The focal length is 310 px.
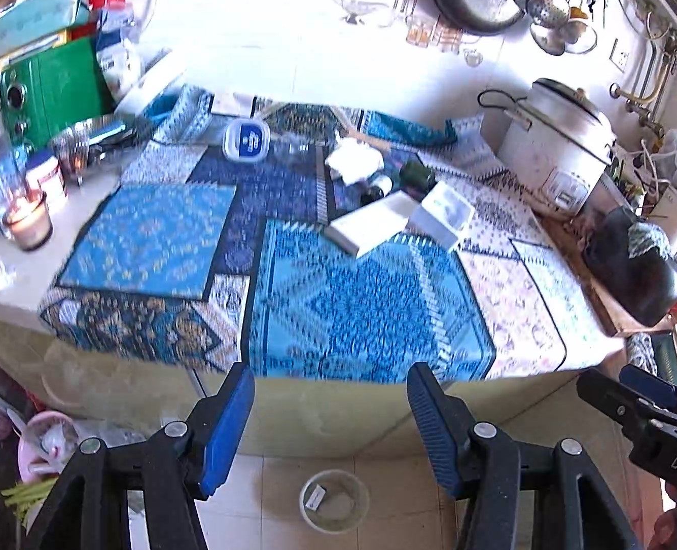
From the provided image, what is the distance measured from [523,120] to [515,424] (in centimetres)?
68.3

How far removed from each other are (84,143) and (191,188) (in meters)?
0.203

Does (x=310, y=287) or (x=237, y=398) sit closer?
(x=237, y=398)

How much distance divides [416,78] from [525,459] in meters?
0.715

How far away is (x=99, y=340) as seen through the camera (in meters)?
0.236

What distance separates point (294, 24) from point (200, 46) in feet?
0.664

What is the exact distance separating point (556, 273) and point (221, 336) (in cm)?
50.7

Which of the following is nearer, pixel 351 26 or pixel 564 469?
pixel 564 469

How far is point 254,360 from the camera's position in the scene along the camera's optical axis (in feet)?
0.863

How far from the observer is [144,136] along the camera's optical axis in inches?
15.67

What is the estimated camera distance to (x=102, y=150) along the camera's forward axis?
0.344 m

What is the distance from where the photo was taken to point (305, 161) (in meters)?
0.495

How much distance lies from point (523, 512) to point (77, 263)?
93.5cm

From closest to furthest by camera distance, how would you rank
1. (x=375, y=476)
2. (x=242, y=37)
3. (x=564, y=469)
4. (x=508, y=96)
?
(x=564, y=469), (x=242, y=37), (x=508, y=96), (x=375, y=476)

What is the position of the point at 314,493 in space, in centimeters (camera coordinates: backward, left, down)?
(-66.6, 6.1, 56.7)

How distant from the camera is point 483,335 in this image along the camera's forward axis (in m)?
0.310

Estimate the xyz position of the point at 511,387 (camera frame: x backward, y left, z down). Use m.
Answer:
(-0.430, -0.285, 0.180)

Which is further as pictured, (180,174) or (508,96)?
(508,96)

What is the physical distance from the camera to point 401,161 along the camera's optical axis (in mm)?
578

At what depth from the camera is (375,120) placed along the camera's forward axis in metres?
0.637

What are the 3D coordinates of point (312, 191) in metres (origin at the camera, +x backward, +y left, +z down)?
(-0.432, 0.036, -0.119)

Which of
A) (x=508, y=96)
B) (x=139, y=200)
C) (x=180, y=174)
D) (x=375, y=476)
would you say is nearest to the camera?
(x=139, y=200)

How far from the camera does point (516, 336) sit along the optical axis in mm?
318
